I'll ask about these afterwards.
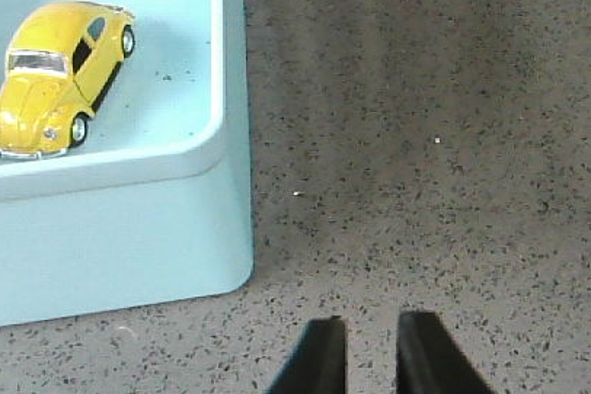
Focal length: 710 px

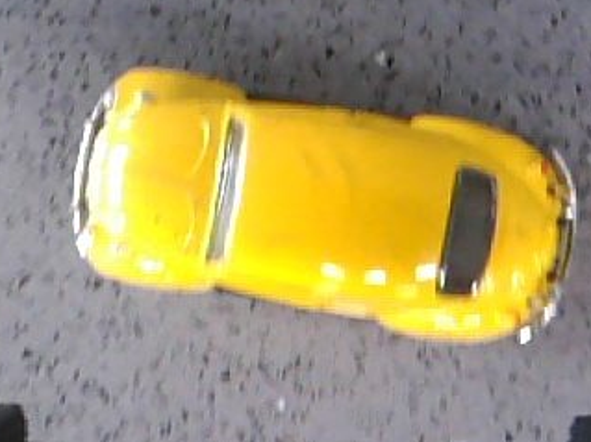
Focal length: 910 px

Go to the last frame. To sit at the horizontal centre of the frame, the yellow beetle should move left.
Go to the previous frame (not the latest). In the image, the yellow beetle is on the left.
